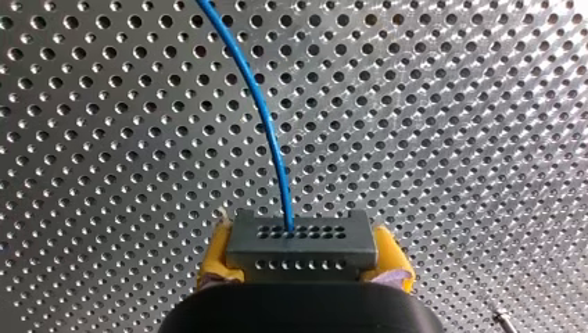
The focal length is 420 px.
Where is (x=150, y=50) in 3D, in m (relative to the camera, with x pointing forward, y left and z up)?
(0.288, 0.100, 0.088)

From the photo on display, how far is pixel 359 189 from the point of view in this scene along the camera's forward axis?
373mm

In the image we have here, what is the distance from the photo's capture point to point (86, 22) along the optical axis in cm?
27.4

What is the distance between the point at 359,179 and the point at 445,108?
0.301 feet

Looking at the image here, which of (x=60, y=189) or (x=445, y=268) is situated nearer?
(x=60, y=189)

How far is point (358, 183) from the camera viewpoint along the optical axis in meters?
0.370

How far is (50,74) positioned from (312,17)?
18.5 centimetres

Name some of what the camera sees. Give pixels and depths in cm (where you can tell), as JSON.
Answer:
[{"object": "table", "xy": [450, 139], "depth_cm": 36.0}, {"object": "connector", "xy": [298, 235]}, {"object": "cable", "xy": [262, 104]}]

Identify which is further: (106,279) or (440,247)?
(440,247)

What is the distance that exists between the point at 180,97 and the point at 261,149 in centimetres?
7.6

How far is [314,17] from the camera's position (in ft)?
0.960

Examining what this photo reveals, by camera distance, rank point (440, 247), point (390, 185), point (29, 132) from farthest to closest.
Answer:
point (440, 247), point (390, 185), point (29, 132)

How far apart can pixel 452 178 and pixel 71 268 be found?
0.355 metres

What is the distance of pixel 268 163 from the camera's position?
1.136 ft

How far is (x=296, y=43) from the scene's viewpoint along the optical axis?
29.8 centimetres

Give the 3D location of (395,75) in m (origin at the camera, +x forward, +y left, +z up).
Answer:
(0.321, -0.077, 0.079)

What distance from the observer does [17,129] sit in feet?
1.002

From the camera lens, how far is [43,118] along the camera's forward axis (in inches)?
11.95
